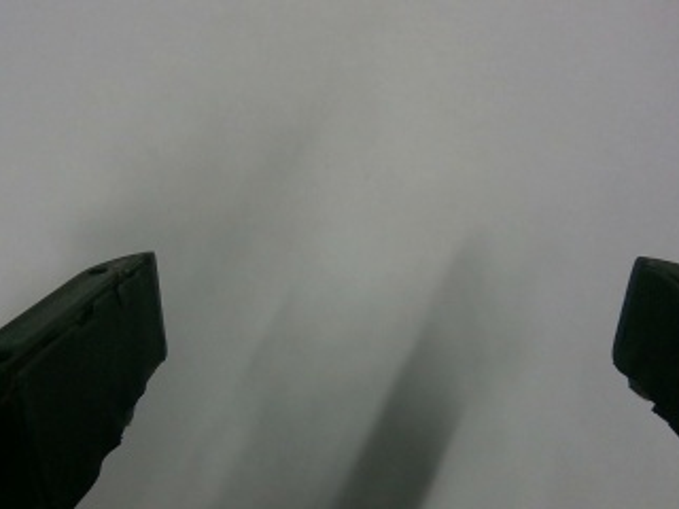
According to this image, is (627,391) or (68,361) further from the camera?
(627,391)

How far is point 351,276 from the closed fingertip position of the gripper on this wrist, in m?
0.03

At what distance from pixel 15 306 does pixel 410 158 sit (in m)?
0.13

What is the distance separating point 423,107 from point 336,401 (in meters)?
0.10

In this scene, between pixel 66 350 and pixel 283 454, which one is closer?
pixel 66 350

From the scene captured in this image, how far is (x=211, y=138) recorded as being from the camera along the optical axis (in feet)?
0.49

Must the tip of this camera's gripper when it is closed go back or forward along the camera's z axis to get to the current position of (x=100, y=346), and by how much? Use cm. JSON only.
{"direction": "back", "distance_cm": 4.0}

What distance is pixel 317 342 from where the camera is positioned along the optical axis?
0.13 meters

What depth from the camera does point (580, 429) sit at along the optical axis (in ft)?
0.45

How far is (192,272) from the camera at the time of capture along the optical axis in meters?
0.14

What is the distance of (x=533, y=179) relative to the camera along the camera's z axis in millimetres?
161

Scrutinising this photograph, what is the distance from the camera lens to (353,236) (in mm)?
146

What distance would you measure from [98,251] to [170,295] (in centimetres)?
2.5

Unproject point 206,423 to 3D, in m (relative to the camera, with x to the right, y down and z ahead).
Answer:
(-0.036, 0.046, 0.124)

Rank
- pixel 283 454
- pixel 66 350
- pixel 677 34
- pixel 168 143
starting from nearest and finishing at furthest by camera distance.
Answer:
1. pixel 66 350
2. pixel 283 454
3. pixel 168 143
4. pixel 677 34

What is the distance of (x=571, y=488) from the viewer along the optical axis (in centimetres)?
13.0

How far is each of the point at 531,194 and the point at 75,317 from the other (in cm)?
14.3

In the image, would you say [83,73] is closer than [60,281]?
No

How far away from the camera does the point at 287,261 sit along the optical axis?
14.1 cm

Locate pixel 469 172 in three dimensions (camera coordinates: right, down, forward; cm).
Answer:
(4.5, -2.8, 15.8)

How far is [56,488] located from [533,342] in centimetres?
12.8

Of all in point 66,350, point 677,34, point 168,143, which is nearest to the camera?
point 66,350

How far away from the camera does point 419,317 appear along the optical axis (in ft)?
0.46

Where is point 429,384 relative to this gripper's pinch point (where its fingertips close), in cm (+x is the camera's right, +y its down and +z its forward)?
(1.5, 3.2, 2.2)

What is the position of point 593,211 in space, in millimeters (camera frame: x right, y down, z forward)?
(89, -15, 160)

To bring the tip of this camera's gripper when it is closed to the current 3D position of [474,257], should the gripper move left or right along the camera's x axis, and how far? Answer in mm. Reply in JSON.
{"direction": "right", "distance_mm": 32}

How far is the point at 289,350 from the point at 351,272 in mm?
30
